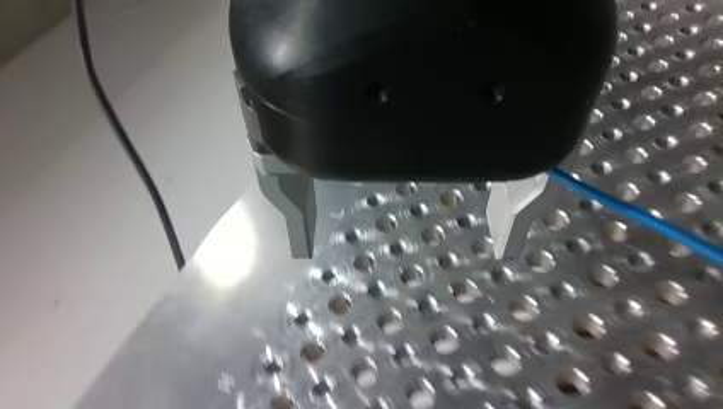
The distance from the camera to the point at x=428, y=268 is 19 cm.
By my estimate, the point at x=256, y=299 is 20 cm from the camera.
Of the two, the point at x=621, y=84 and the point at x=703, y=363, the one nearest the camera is the point at x=703, y=363.
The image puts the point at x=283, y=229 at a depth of 22 cm.
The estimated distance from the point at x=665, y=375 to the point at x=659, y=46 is 16 cm.
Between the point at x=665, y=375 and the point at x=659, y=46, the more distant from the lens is the point at x=659, y=46.
